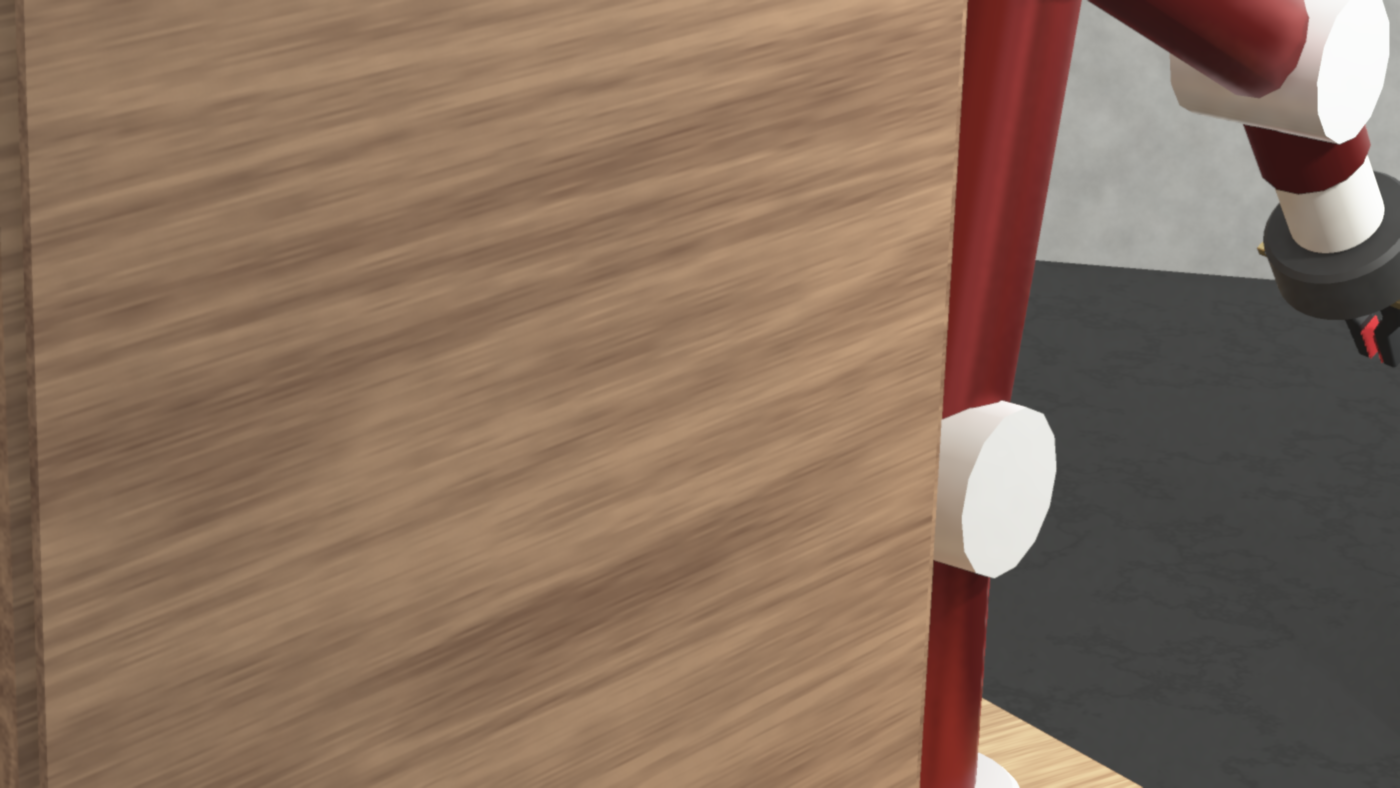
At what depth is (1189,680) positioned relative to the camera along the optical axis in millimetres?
3331

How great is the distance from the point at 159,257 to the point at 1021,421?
0.563m

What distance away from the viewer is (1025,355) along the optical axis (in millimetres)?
4231

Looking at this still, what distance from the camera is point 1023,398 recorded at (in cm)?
408.2

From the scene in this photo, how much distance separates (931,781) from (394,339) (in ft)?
1.697

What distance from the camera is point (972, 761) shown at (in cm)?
152.1

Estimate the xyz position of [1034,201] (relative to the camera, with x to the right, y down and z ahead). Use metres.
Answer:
(0.139, -0.080, 1.451)

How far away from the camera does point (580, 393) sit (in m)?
1.144

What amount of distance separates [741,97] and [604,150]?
0.071 m

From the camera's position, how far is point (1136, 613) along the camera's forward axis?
11.423 feet

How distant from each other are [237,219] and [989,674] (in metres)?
2.385

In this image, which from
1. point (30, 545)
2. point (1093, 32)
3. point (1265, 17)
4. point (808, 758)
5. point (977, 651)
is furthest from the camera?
point (1093, 32)

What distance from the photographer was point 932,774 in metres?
1.507

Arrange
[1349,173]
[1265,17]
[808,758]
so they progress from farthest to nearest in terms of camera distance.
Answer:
[1349,173]
[1265,17]
[808,758]

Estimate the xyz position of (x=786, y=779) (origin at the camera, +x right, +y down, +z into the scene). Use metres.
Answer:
(0.032, 0.143, 1.297)

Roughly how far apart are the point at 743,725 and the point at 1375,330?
66.2 centimetres

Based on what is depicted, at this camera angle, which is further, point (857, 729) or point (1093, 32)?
point (1093, 32)

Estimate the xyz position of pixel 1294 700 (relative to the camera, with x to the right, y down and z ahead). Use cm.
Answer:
(56.2, 29.0, 329.5)

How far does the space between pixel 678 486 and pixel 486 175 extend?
166 mm

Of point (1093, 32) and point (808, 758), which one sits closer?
point (808, 758)

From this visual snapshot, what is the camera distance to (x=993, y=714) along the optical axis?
169.2 cm

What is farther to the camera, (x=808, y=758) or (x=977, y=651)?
(x=977, y=651)

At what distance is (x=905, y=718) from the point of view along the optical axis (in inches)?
53.31
